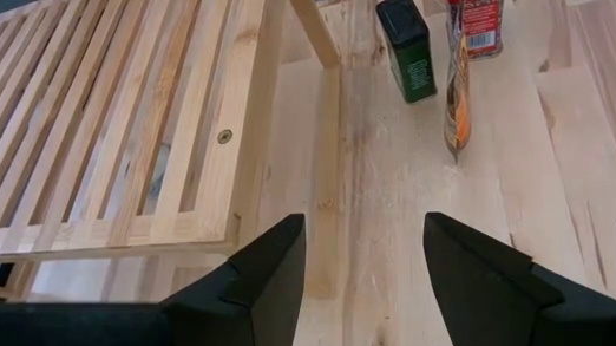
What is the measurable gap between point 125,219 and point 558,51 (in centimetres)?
39.6

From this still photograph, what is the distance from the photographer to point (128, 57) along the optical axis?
28.7cm

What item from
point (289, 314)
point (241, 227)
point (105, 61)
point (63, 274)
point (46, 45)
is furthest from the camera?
point (63, 274)

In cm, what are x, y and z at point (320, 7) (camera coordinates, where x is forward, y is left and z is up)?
(50.5, -1.7, 22.0)

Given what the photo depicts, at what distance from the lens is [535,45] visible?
14.43 inches

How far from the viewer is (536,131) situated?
328 millimetres

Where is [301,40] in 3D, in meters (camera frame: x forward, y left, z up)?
(0.488, 0.008, 0.169)

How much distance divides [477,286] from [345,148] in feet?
1.053

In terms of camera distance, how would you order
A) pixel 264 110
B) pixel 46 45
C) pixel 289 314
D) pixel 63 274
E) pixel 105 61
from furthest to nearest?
pixel 63 274
pixel 46 45
pixel 105 61
pixel 264 110
pixel 289 314

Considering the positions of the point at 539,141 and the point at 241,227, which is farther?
the point at 539,141

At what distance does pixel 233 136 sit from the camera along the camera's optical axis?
0.694 ft

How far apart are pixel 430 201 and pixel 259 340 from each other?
0.963 ft

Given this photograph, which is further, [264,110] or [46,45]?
[46,45]

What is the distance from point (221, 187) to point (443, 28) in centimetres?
33.7

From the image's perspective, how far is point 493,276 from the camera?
68 mm

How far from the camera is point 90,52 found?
0.982 ft

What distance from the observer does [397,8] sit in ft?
1.084

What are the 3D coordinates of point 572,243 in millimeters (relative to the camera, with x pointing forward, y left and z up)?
(279, -200, -54)

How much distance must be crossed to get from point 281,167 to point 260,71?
18.3cm

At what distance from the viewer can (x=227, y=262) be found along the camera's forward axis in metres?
0.076

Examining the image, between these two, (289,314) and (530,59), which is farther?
(530,59)

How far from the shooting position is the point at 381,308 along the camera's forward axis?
309mm

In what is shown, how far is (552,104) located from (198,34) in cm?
30.6
